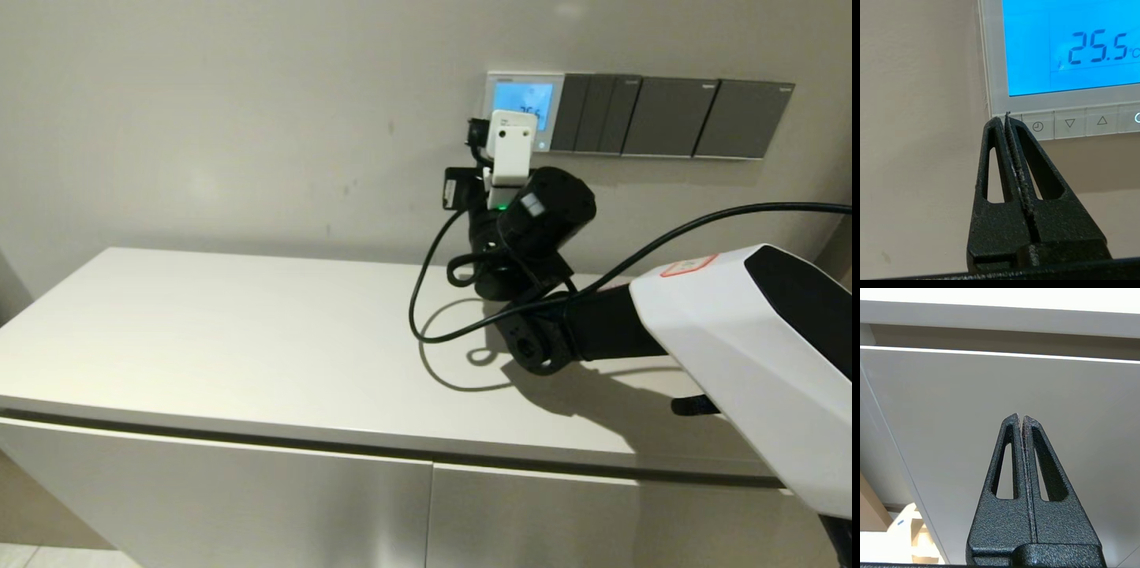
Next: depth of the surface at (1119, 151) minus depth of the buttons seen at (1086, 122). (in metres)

The surface at (1119, 151) sits 0.022 m further back.

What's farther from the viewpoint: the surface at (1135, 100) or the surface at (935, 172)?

The surface at (935, 172) is farther.

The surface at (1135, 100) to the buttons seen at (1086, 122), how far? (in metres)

Looks like 0.023 m.

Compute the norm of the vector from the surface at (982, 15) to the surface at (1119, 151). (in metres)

That's roughly 0.104 m.

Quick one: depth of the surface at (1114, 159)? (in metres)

Around 0.150 m.

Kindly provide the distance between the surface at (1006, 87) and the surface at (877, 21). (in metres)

Straight line: 0.072 m.

